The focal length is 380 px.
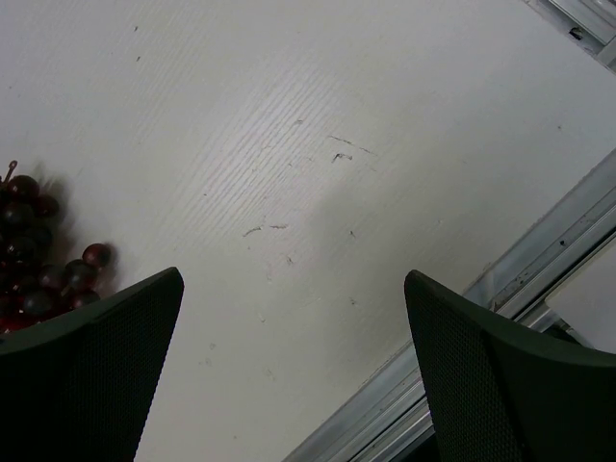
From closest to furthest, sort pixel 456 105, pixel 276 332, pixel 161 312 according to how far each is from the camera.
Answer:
pixel 161 312, pixel 456 105, pixel 276 332

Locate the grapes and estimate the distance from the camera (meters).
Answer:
[38, 258], 0.302 meters

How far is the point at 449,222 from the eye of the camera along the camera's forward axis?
0.840ft

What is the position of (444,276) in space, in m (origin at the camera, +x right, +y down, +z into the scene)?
(0.093, 0.029, 0.261)

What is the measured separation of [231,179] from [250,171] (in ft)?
0.054

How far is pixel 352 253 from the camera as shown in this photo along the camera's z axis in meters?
0.273

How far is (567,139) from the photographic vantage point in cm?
23.5

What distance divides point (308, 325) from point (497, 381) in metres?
0.216

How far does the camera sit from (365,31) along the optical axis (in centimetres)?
25.2

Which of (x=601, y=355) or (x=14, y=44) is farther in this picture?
(x=14, y=44)

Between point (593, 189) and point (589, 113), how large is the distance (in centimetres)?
4.7

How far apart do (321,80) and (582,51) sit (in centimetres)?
16.1

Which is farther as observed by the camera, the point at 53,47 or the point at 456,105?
the point at 53,47

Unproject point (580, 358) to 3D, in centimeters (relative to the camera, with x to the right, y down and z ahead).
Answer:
(4.9, 2.2, 6.7)

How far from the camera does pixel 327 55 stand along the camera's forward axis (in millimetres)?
260

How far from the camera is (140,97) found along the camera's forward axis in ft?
0.965

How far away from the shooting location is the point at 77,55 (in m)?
0.301

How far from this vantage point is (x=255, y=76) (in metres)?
0.272
